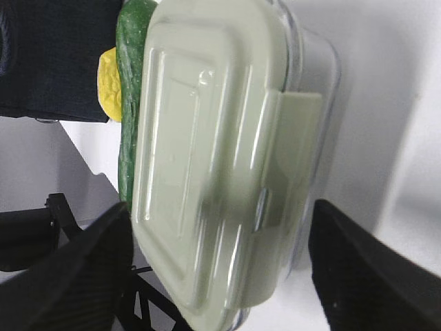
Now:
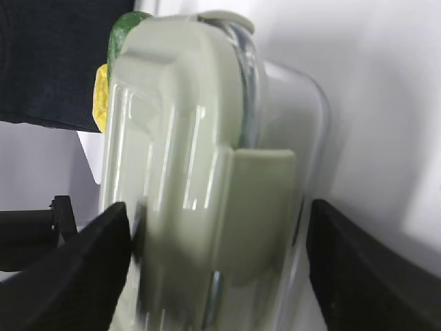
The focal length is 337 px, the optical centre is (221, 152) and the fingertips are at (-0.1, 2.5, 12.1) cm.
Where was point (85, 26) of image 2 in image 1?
[80, 19]
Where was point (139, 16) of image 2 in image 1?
[143, 1]
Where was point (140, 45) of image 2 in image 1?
[180, 12]
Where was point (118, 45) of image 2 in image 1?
[127, 29]
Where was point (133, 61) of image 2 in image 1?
[170, 26]
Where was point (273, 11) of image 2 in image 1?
out of view
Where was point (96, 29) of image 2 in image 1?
[91, 21]
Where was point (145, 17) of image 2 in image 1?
[149, 2]
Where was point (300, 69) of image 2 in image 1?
[317, 31]
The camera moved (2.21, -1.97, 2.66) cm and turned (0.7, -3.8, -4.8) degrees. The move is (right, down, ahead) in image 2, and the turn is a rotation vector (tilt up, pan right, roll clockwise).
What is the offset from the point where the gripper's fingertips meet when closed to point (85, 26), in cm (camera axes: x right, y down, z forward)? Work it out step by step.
Match in image 1: (80, 19)
Lens distortion: small
With the camera's turn undone = (80, 19) rotated by (-0.7, 3.8, 4.8) degrees = (117, 17)
Shift in x = 117 - 85 = 32 px
Pixels from centre = 117 - 221 = -104 px
Depth = (focal length · move right - pixels from centre · move ahead) / shift = (337 · 2.21 - (-104) · 2.66) / 32 = (744.77 - (-276.64)) / 32 = 1021.41 / 32 = 31.9 cm
Right of the camera = (x - centre x) · depth / focal length = (85 - 221) · 31.9 / 337 = -12.9 cm
Down from the camera = (y - centre y) · depth / focal length = (26 - 152) · 31.9 / 337 = -11.9 cm
From the fingertips = (right, down, depth) - fingertips = (-12.9, -11.9, 31.9) - (-0.1, 2.5, 12.1) = (-12.8, -14.4, 19.8) cm
Between the fingers? no
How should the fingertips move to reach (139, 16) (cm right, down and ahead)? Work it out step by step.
Match in image 1: (143, 1)
Lens distortion: small
With the camera's turn undone = (143, 1) rotated by (-0.7, 3.8, 4.8) degrees = (179, 3)
Shift in x = 179 - 139 = 40 px
Pixels from centre = 179 - 221 = -42 px
Depth = (focal length · move right - pixels from centre · move ahead) / shift = (337 · 2.21 - (-42) · 2.66) / 40 = (744.77 - (-111.72)) / 40 = 856.49 / 40 = 21.4 cm
Right of the camera = (x - centre x) · depth / focal length = (139 - 221) · 21.4 / 337 = -5.2 cm
Down from the camera = (y - centre y) · depth / focal length = (16 - 152) · 21.4 / 337 = -8.6 cm
From the fingertips = (right, down, depth) - fingertips = (-5.2, -8.6, 21.4) - (-0.1, 2.5, 12.1) = (-5.1, -11.1, 9.3) cm
Between the fingers? no
